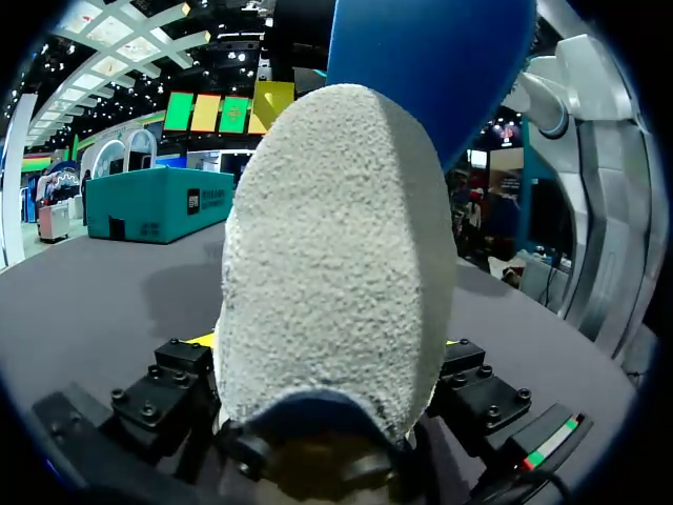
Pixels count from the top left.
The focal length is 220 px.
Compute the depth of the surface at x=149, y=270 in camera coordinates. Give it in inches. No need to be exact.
9 inches

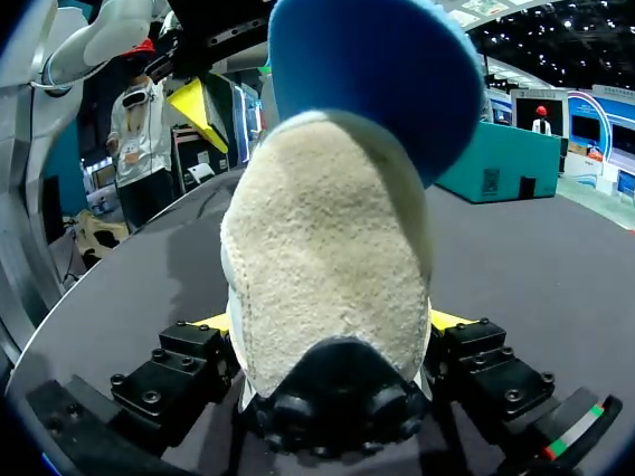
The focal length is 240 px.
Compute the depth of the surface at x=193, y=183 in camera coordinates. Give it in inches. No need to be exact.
71 inches

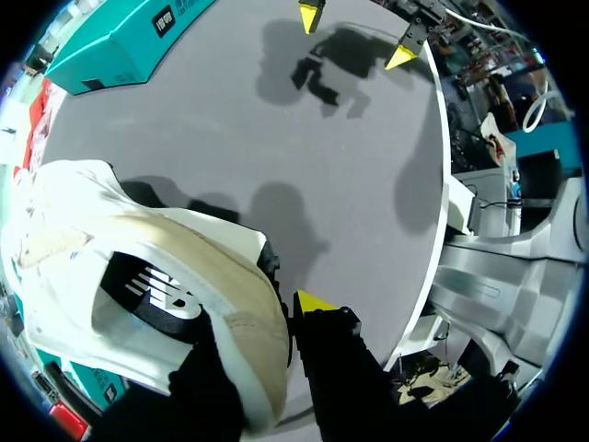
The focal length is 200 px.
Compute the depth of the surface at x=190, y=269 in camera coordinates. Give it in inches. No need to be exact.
3 inches

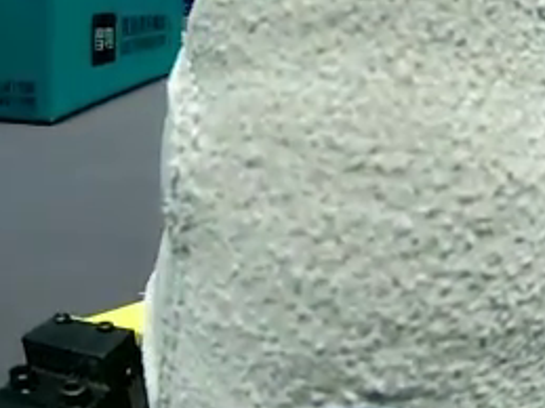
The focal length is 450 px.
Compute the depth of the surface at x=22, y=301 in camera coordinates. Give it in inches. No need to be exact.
6 inches

